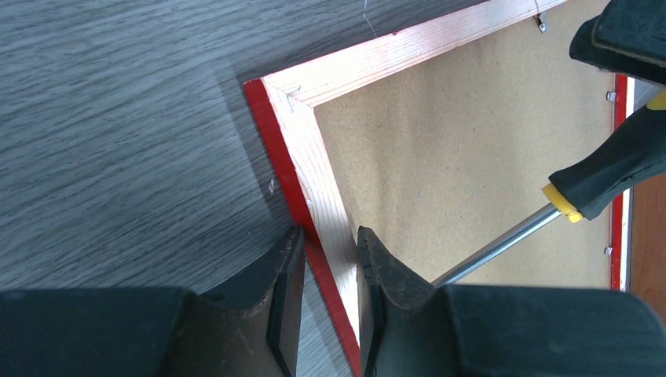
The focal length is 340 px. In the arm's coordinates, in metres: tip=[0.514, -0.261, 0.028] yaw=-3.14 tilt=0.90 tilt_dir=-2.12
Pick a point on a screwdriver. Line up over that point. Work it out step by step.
Screwdriver: pixel (627, 160)
Going straight down, the gripper lands at: (327, 231)
Error right in the image ≈ 0.062 m
Error up in the image ≈ 0.033 m
Image right, in the arm's axes = (cos(yaw), sin(yaw)) = (cos(-3.14), sin(-3.14)) = (-1.000, -0.002)
Image up, in the arm's axes = (-sin(yaw), cos(yaw)) = (0.002, -1.000)
Move = error right * image right + error up * image up = 0.062 * (-1.000, -0.002) + 0.033 * (0.002, -1.000) = (-0.062, -0.033) m
New position = tip + move = (0.514, -0.261) + (-0.062, -0.033) = (0.452, -0.294) m
Distance to move = sqrt((-0.062)^2 + (-0.033)^2) = 0.070 m
Lined up before the move (within 0.02 m)? 0.070 >= 0.02, so no
